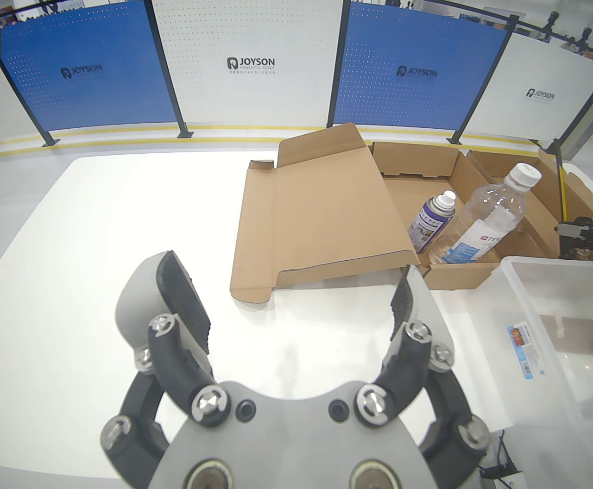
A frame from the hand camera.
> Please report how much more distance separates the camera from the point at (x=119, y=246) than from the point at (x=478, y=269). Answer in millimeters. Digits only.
77
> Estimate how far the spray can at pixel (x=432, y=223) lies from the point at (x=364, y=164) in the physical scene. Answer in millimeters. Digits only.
180
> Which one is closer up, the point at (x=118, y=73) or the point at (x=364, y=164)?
point at (x=364, y=164)
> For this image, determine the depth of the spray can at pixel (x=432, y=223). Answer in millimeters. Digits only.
326
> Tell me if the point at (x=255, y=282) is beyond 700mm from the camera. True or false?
false
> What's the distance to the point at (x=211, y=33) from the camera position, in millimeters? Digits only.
1591
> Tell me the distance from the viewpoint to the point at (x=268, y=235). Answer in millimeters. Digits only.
385
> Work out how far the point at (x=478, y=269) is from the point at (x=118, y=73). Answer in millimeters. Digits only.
2729
